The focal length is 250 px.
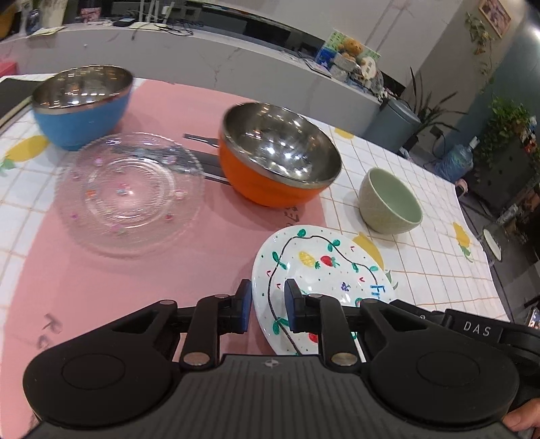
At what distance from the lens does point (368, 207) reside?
279 mm

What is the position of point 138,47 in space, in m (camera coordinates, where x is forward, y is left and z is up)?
(0.909, 0.671, 0.900)

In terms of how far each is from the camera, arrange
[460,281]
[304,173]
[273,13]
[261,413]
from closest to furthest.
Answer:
1. [261,413]
2. [304,173]
3. [460,281]
4. [273,13]

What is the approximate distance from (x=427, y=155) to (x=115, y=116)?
2411 mm

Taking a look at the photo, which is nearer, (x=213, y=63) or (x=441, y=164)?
(x=213, y=63)

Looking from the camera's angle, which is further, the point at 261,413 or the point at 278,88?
the point at 278,88

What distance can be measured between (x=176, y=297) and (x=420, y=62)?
6.477 ft

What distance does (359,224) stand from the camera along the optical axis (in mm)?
301

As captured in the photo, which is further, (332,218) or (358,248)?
(332,218)

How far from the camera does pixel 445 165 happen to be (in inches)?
73.27

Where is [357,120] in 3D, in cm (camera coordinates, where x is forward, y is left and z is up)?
(141.1, -53.8, 65.2)

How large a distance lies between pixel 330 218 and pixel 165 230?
0.592 feet

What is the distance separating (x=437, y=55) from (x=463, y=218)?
1.54m

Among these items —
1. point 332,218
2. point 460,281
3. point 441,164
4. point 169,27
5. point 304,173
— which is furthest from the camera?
point 441,164

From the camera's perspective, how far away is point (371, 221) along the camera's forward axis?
28.7 cm

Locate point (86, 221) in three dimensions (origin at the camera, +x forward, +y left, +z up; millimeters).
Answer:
(169, 154, 3)

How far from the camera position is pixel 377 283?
0.670 feet

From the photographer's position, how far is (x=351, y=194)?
13.25 inches

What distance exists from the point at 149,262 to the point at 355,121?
1540 millimetres

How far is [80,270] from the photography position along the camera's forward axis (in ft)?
0.48

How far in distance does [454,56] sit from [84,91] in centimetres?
215.3

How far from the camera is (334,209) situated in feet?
0.98

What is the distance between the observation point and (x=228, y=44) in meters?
1.01
